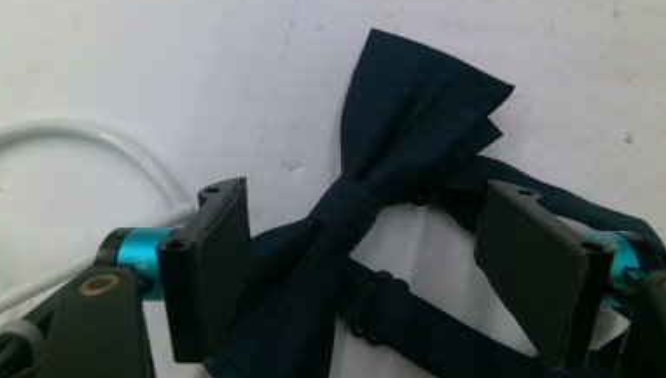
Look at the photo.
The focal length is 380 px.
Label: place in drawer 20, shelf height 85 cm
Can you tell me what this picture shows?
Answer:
A dark navy bow tie with an adjustable band lies on a white surface between two black gripper jaws, with a white cable off to the left.
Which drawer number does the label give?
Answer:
Drawer 20
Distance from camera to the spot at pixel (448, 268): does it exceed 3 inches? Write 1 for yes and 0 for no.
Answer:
1
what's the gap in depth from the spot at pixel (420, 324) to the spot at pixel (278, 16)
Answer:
by 0.9 inches
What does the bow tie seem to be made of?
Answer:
Dark woven fabric
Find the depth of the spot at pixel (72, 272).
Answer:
5.5 inches or so.
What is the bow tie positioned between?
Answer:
The bow tie is between the two black gripper jaws.
